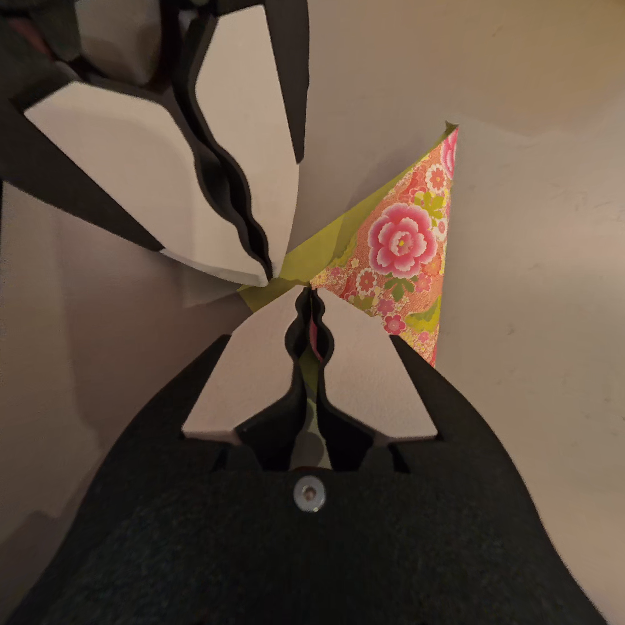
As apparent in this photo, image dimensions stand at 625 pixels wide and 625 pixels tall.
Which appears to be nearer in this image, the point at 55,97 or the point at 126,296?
the point at 55,97

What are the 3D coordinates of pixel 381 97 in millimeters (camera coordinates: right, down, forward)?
(40, -125, 153)

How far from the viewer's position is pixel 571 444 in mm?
182

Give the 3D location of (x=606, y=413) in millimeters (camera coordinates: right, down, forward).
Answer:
(212, 73, 188)

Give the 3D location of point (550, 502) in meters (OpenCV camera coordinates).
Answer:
(0.162, 0.130, 0.179)

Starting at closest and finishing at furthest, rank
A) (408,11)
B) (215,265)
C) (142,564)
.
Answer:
(142,564) < (215,265) < (408,11)

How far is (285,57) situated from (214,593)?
0.122 metres

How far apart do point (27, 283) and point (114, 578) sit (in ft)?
0.454

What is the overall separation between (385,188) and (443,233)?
0.048 metres

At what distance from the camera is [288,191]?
0.336ft

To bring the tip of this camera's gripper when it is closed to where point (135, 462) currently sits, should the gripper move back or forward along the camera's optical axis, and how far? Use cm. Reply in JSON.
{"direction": "back", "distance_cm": 8.6}

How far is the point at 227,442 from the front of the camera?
6.2 centimetres

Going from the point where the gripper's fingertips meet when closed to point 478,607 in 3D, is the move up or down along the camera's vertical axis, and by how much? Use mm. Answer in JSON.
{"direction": "down", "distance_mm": 53}

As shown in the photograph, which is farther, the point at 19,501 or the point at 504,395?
the point at 504,395

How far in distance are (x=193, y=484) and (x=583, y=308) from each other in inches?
10.00

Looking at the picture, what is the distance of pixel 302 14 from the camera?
73mm

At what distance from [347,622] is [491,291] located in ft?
0.595

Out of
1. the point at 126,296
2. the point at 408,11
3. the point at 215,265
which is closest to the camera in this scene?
the point at 215,265

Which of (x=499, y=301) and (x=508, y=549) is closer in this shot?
(x=508, y=549)

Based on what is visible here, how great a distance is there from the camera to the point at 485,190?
0.550ft

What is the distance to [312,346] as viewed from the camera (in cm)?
14.1

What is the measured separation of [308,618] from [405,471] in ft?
0.101

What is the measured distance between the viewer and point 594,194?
0.185m

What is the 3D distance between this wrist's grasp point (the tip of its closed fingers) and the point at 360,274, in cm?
2.9

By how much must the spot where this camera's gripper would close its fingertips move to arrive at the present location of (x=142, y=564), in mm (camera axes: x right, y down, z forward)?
(-26, 50, -102)

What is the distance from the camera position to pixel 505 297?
171 millimetres

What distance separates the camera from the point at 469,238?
0.543 feet
